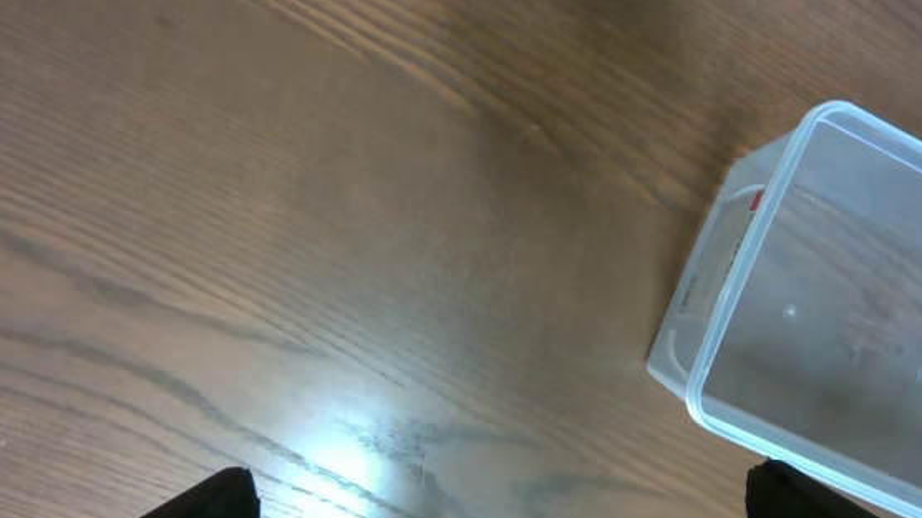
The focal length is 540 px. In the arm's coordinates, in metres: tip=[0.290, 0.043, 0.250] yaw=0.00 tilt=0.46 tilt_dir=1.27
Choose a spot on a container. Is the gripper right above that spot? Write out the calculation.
Container: pixel (851, 349)
Spot straight below the gripper: (460, 340)
Gap right in the picture ~ 0.282 m
Gap up in the picture ~ -0.007 m
Picture right, in the arm's axes = (cos(yaw), sin(yaw)) = (cos(0.00), sin(0.00)) = (1.000, 0.000)
Picture up, in the arm's axes = (-sin(yaw), cos(yaw)) = (0.000, 1.000)
Move = gap right * picture right + gap up * picture up = 0.282 * (1.000, 0.000) + (-0.007) * (0.000, 1.000) = (0.282, -0.007) m
New position = tip + move = (0.290, 0.043) + (0.282, -0.007) = (0.572, 0.036) m
Length of the move = sqrt(0.282**2 + (-0.007)**2) = 0.282 m
Lined up (within 0.02 m)? 0.282 >= 0.02, so no
